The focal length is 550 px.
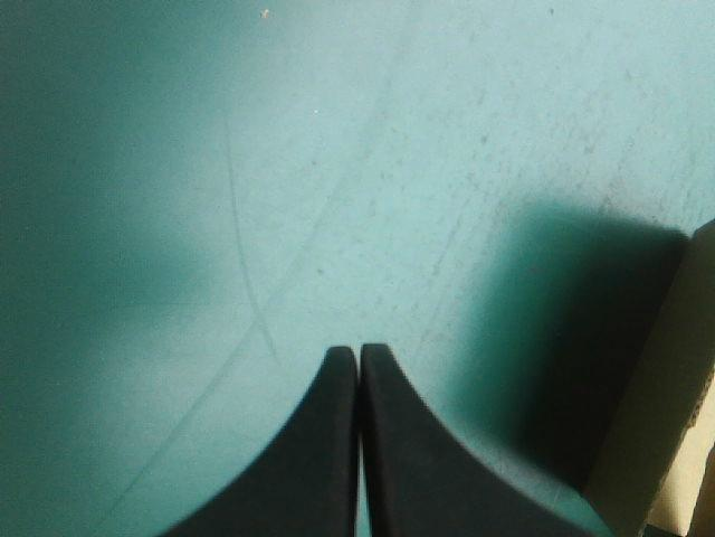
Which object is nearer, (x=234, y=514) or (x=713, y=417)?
(x=234, y=514)

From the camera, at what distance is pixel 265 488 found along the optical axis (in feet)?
0.224

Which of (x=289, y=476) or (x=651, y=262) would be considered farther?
(x=651, y=262)

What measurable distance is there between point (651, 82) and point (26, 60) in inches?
12.99

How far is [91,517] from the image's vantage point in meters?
0.226

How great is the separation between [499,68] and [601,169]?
89 millimetres

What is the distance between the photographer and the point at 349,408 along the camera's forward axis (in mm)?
90

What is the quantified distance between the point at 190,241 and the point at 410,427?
17.3 cm

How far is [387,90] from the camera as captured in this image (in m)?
0.268

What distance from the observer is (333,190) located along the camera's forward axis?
0.259 m

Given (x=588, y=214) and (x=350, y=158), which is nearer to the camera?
(x=350, y=158)

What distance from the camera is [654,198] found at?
34.3 centimetres

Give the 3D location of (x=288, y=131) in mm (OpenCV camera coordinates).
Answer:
(-29, -49, 249)

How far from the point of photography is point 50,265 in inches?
8.45

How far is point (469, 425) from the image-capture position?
297 mm

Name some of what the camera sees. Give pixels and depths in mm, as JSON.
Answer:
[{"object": "box", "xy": [680, 425], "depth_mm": 273}]

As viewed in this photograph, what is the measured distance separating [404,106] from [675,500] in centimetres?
30.4

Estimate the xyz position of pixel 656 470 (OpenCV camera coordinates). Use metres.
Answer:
(0.149, 0.113, 0.274)
